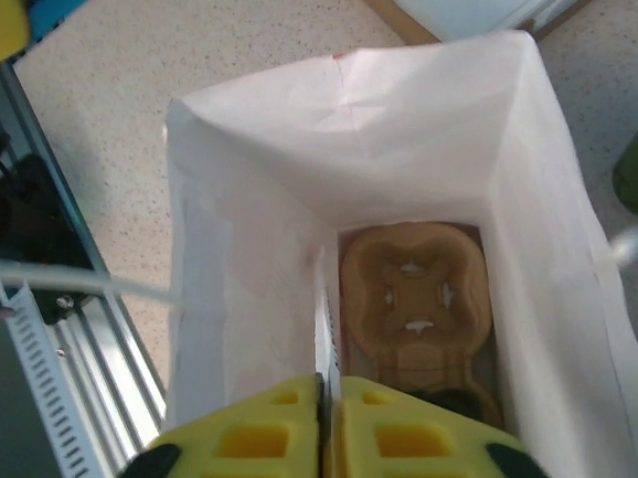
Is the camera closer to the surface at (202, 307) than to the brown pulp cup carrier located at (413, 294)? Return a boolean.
true
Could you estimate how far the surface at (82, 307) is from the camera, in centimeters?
45.1
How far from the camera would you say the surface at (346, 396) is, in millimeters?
78
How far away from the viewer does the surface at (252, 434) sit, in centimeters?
7.1
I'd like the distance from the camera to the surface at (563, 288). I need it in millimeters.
131
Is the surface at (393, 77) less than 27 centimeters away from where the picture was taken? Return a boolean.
true
